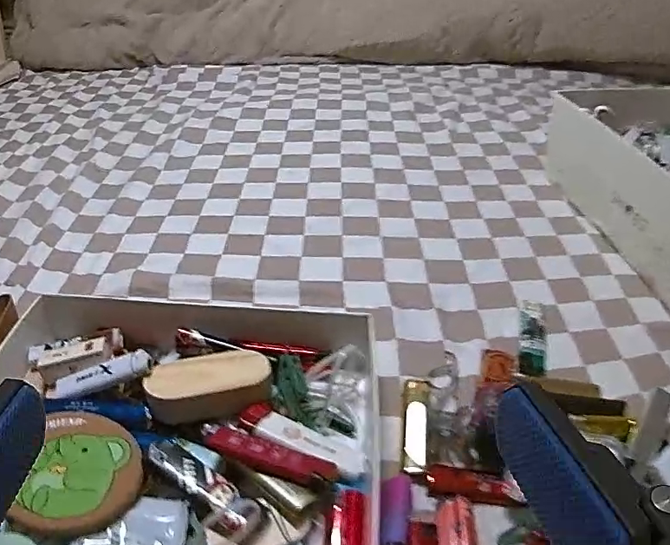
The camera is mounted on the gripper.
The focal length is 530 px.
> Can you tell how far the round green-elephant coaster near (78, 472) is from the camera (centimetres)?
27.4 centimeters
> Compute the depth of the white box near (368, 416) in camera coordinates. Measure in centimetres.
33.0 centimeters
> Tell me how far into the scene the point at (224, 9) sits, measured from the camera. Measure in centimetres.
102.2 centimeters
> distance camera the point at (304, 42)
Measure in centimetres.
101.6 centimeters
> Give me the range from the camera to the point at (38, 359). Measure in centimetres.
36.2 centimeters
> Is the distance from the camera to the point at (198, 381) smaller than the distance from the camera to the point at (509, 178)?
yes
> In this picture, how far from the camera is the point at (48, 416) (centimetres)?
30.8 centimeters
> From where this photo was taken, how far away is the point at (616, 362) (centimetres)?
39.8 centimeters
